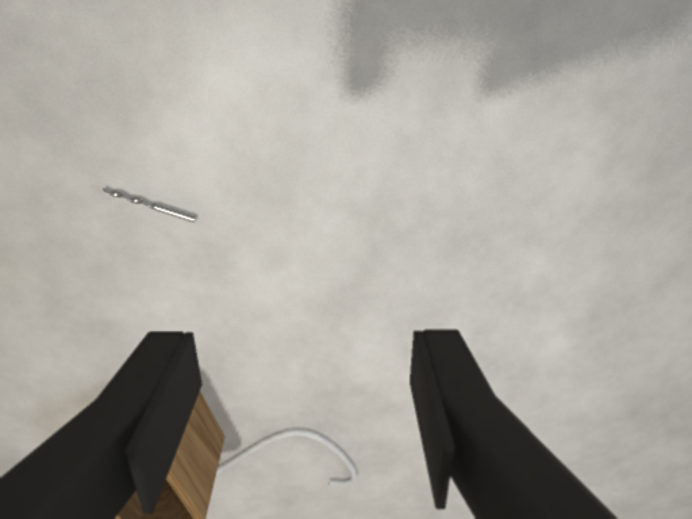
Q: Looking at this frame, should the TCP go left to align with the drill bit @ (153, 206)?
A: yes
Q: Distance from the end of the fingers to the surface at (112, 29), please. No need to be exact.
A: 8 inches
Q: How far does the hand need to go straight ahead to be even with the drill bit @ (153, 206)? No need to be exact.
A: 7 inches
Q: Is the surface at (295, 425) higher or lower than the gripper's aim point in the wrist camera, and by what distance? No need to be exact.
A: 9 inches down
Q: where's the surface at (114, 25) from the tool tip, lateral vertical and depth
No need to be exact.
A: 4 inches left, then 3 inches up, then 7 inches forward
Q: What's the approach-axis offset to the surface at (295, 425) from the fingertips? No need to be exact.
A: 8 inches
Q: In which lateral direction, left or right, does the surface at (295, 425) sit relative to the gripper?
A: left
